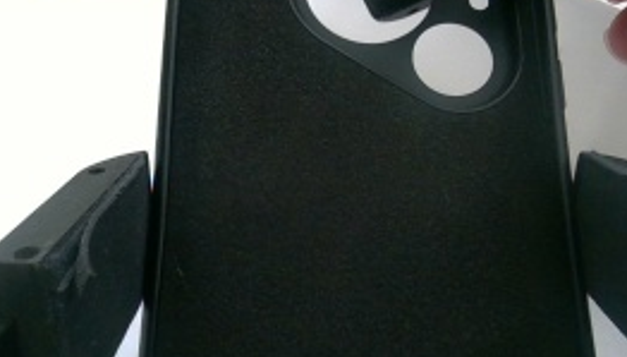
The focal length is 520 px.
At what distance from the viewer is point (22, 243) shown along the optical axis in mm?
62

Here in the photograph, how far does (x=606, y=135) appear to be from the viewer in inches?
9.30

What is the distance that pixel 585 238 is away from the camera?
8.7 cm

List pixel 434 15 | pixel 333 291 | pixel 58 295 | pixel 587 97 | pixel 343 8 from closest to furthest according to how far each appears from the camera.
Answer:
pixel 58 295, pixel 333 291, pixel 434 15, pixel 587 97, pixel 343 8

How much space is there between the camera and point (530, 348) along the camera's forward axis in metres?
0.081

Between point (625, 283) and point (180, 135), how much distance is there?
0.076 m

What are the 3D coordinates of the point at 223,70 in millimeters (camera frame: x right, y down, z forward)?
(-17, -20, 98)

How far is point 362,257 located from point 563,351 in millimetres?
34

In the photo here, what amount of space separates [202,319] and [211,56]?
49 mm

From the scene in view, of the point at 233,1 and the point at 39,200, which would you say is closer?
the point at 233,1

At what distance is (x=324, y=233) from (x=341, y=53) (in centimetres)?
3.6

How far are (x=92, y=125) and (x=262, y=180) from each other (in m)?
0.182

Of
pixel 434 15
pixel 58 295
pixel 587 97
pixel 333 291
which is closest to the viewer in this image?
pixel 58 295

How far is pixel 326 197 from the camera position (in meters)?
0.089

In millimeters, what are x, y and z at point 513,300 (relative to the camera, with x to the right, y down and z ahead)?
(32, 20, 83)

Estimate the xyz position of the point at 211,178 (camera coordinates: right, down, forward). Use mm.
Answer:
(-18, 0, 90)

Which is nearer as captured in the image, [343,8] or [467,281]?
[467,281]

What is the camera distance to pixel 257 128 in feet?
0.309

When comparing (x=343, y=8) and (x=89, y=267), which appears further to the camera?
(x=343, y=8)

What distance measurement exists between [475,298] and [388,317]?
0.014 meters

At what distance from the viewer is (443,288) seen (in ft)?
0.275

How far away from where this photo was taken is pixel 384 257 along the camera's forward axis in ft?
0.281

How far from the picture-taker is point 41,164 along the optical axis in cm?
21.8
